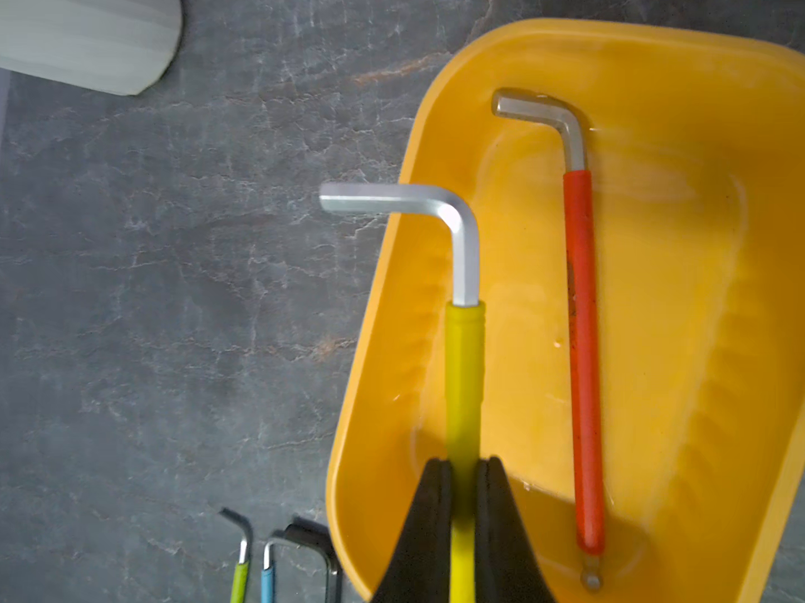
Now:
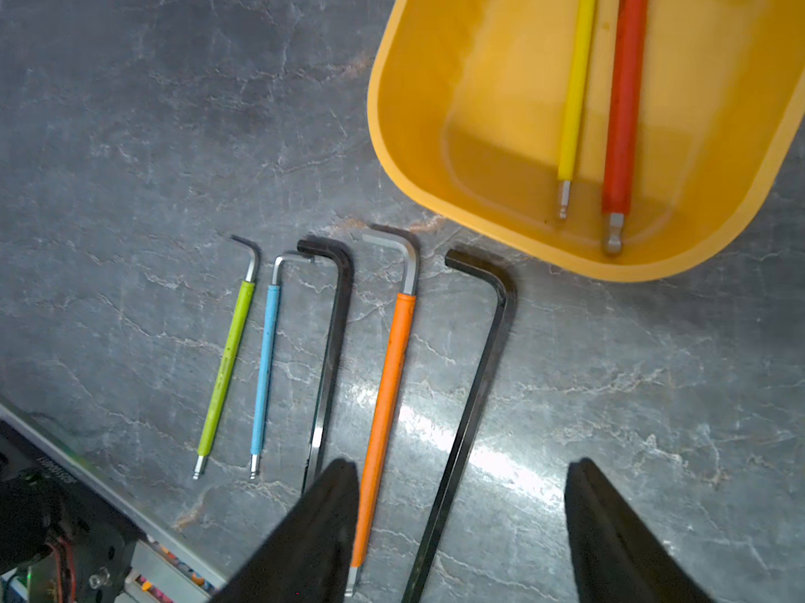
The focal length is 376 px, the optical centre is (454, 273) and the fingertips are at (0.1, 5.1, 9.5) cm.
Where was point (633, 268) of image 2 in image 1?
out of view
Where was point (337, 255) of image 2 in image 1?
[323, 542]
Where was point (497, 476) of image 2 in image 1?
out of view
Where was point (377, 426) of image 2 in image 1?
out of view
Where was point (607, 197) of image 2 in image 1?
[579, 534]
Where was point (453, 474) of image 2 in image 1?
out of view
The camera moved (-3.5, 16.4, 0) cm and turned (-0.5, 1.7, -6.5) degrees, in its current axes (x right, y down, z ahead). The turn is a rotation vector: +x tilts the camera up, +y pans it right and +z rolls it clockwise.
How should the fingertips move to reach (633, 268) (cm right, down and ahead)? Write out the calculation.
In image 1: out of view, so can't triangulate
Depth ≈ 14.1 cm
Right of the camera = (x - centre x) · depth / focal length = (633 - 454) · 14.1 / 376 = 6.7 cm
Down from the camera = (y - centre y) · depth / focal length = (268 - 273) · 14.1 / 376 = -0.2 cm
From the fingertips = (right, down, depth) - fingertips = (6.7, -0.2, 14.1) - (0.1, 5.1, 9.5) = (6.6, -5.3, 4.6) cm
If I closed now, would that point be between the fingertips? no
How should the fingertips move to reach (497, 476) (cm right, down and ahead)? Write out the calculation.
In image 1: out of view, so can't triangulate
Depth ≈ 21.7 cm
Right of the camera ≈ 2.5 cm
Down from the camera ≈ 11.0 cm
From the fingertips = (right, down, depth) - fingertips = (2.5, 11.0, 21.7) - (0.1, 5.1, 9.5) = (2.4, 5.9, 12.2) cm
If I closed now, would that point be between the fingertips? no
